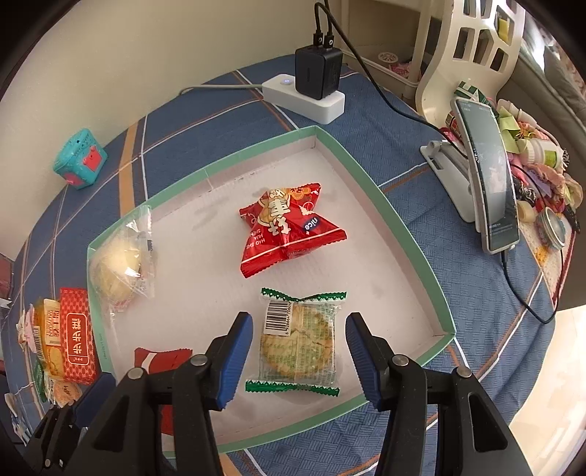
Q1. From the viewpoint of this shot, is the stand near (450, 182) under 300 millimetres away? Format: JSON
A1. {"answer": true}

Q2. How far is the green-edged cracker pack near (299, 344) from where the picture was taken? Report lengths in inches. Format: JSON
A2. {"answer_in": 5.6}

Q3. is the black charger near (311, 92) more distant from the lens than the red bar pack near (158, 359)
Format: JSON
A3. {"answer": true}

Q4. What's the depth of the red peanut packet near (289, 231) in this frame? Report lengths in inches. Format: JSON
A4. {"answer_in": 5.8}

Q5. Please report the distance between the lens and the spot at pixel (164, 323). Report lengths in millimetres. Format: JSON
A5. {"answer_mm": 173}

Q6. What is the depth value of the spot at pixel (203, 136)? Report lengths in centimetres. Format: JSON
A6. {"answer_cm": 24.8}

